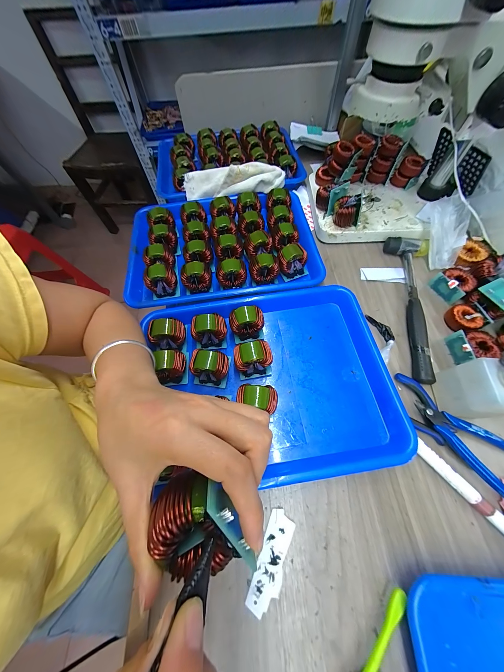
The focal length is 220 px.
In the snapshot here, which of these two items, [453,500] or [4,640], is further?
[453,500]

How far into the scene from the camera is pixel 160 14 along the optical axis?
836 mm

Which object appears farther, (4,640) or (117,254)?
(117,254)

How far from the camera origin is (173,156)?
1.623 ft

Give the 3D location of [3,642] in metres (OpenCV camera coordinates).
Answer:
(-0.175, 0.216, 0.152)

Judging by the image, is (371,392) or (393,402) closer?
(393,402)

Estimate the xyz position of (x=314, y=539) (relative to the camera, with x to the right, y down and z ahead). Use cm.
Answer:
(6.7, 21.9, 23.2)

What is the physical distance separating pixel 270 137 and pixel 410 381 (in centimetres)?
61.5

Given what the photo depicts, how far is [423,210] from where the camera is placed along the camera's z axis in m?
0.413

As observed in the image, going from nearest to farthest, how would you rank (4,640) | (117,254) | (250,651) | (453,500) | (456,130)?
(4,640)
(250,651)
(453,500)
(456,130)
(117,254)

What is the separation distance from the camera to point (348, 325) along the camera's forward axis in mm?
332

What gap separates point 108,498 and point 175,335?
218mm

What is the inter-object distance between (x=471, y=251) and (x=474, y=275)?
59 millimetres

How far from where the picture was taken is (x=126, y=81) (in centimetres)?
127.6

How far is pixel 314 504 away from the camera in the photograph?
9.61 inches

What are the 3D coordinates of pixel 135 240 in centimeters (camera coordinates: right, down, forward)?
(-21.6, -17.5, 39.8)

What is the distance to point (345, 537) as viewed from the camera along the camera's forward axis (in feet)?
0.760

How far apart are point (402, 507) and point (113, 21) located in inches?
66.16

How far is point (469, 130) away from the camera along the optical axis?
32.3 cm

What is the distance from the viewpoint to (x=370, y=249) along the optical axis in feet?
1.357

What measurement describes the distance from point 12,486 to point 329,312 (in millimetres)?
390

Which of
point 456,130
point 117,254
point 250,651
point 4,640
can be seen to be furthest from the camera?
point 117,254

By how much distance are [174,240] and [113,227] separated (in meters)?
1.634
